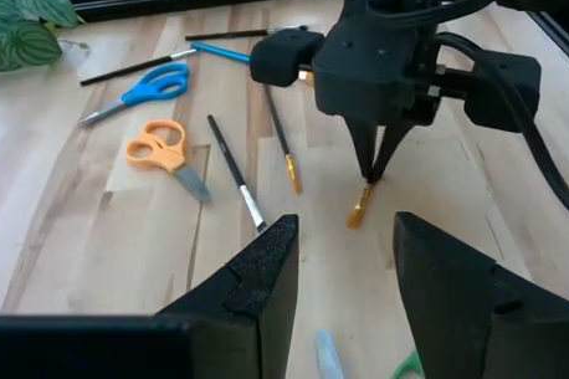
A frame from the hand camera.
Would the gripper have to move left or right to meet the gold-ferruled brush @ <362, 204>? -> Going by the photo, right.
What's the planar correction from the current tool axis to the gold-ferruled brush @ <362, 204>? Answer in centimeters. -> It's 2.9 cm right and 8.0 cm down in the gripper's frame.
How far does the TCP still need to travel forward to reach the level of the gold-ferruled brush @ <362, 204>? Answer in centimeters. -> Roughly 17.6 cm.
